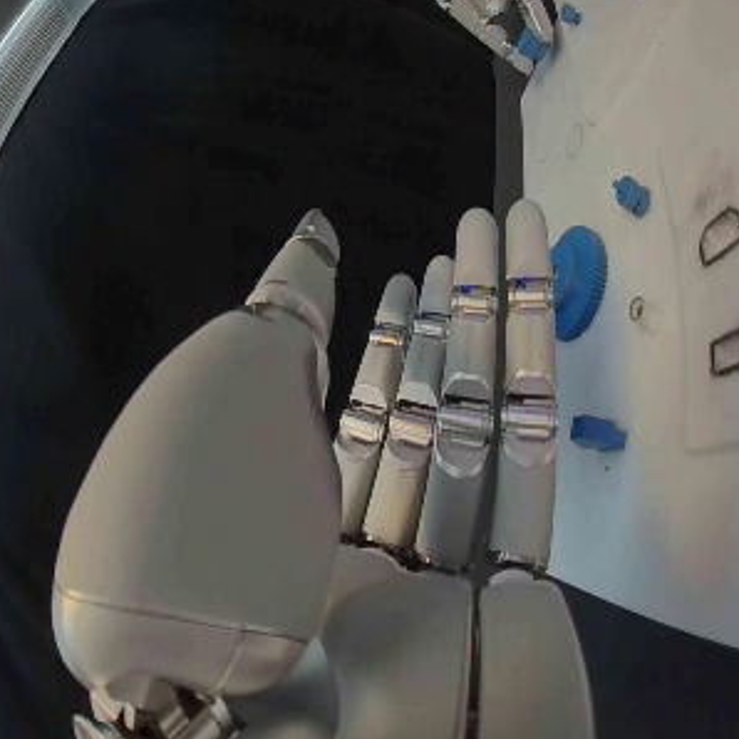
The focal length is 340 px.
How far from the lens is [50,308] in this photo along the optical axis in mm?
608

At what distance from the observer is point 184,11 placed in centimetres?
76.1

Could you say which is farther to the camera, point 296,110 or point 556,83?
point 296,110

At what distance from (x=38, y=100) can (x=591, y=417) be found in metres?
1.59

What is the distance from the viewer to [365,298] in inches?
28.60

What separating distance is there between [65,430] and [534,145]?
1.01 metres

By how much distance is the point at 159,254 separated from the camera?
2.210 ft

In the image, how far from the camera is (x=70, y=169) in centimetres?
64.8

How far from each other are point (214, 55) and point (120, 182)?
0.42 m

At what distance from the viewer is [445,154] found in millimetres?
785

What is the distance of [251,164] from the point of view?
0.73 metres

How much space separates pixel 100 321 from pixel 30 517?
0.48 m

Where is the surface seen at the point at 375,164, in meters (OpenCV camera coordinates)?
(0.028, -0.395, 0.764)

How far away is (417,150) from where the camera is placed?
78.0cm

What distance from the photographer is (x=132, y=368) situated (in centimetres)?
63.8

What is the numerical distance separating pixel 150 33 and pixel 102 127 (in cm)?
34.8

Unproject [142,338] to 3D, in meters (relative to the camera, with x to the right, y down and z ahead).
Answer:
(-0.514, -0.054, 0.649)

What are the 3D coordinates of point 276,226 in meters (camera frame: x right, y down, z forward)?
(-0.207, -0.262, 0.720)

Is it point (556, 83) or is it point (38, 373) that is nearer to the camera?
point (556, 83)

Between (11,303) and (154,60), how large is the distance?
2.486 ft

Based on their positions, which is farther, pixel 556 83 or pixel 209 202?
pixel 209 202
